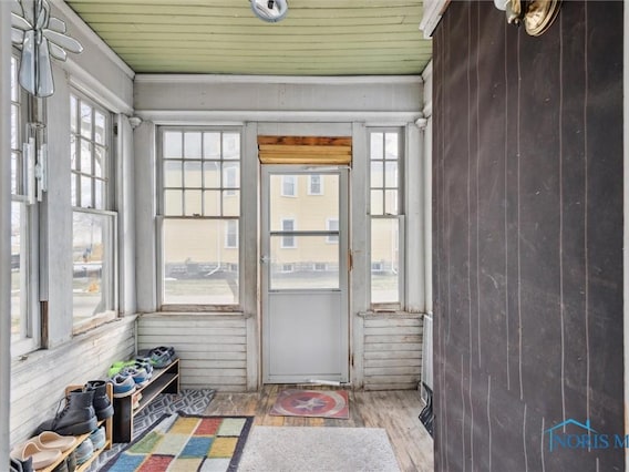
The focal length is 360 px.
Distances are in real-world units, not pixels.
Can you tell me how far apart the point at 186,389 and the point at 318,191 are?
2.15 meters

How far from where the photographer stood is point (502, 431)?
3.18 feet

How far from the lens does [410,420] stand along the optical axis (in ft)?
8.87

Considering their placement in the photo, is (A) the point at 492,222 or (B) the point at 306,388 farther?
(B) the point at 306,388

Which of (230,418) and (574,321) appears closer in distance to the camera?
(574,321)

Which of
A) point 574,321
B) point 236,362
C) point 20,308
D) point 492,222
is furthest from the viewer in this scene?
point 236,362

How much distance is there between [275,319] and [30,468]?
6.67 ft

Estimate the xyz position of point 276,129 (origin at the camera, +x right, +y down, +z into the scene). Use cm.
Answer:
(-35, -98, 325)

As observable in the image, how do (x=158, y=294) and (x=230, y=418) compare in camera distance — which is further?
(x=158, y=294)

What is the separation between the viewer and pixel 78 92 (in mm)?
2495

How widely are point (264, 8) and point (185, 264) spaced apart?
2185 mm

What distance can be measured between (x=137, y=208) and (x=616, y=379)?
3341 millimetres

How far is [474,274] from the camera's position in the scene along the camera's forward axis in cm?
113

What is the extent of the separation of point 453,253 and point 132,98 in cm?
306

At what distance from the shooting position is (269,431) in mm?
2508

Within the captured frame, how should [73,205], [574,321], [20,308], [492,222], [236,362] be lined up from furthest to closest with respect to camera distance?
[236,362], [73,205], [20,308], [492,222], [574,321]

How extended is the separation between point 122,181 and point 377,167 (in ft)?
7.33

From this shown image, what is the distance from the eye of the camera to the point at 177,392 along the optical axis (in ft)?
10.1

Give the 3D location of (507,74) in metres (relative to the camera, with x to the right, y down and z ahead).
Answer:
(0.51, -0.43, 0.95)

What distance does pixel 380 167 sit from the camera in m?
3.32

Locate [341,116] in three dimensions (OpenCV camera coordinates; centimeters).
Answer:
(25, -108, 324)

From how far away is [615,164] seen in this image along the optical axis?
2.07ft

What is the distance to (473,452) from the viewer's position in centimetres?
111
